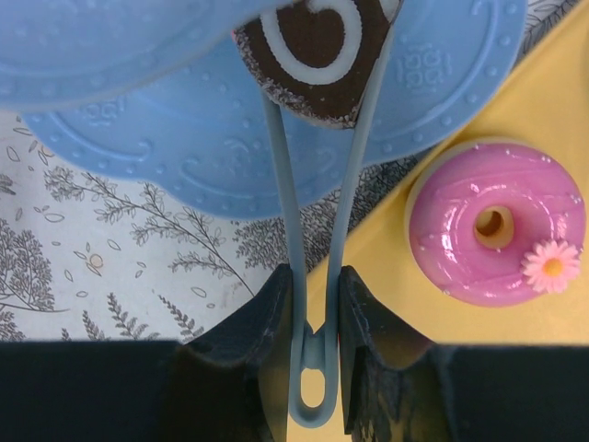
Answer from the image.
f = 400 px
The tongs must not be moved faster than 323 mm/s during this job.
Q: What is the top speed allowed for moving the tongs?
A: 323 mm/s
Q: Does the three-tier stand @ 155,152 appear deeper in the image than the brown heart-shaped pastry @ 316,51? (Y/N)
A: Y
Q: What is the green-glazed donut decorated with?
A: The donut's glaze is pink rather than green, and it is decorated with a small flower.
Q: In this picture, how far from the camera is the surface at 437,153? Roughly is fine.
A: 163 millimetres
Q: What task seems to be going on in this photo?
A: The gripper seems to be using tongs to move a pastry onto or off a tiered stand.
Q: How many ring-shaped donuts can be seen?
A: There is one ring-shaped donut in view.
